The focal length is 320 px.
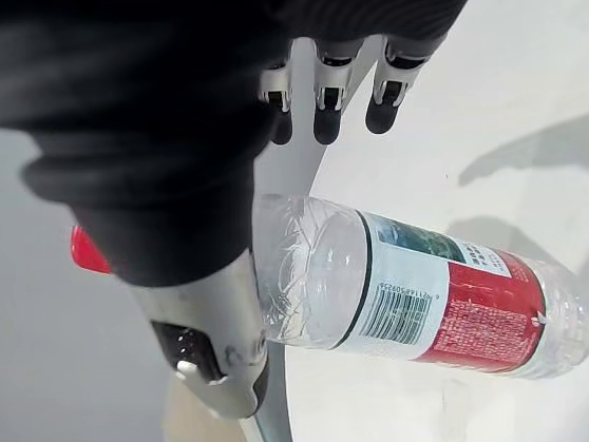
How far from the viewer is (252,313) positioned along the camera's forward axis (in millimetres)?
81

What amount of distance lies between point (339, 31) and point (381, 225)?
0.254 ft

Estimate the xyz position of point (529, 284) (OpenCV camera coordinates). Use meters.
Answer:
(0.103, 0.028, 0.142)

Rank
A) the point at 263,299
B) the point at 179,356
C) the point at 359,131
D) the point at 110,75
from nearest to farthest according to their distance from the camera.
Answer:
the point at 110,75, the point at 179,356, the point at 263,299, the point at 359,131

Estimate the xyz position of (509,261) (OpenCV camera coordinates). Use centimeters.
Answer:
(9.9, 1.9, 14.9)

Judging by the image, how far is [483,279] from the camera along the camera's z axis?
140mm

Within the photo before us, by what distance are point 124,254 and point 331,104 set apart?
0.132m

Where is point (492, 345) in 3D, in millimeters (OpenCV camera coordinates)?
(87, 55, 142)

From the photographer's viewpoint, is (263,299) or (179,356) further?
(263,299)

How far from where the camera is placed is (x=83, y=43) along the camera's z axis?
0.142 ft

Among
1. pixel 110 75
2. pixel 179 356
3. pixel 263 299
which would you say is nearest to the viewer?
pixel 110 75

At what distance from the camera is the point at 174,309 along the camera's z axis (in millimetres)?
68

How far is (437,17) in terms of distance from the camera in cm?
6.9

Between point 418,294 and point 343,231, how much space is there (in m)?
0.040

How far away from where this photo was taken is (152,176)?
1.96 inches

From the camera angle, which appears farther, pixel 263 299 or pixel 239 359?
pixel 263 299

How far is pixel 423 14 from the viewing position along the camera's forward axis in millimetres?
66

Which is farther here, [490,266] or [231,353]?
[490,266]

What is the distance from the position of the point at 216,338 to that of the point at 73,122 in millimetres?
51

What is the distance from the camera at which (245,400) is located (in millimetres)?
84

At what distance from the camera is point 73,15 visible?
0.041m
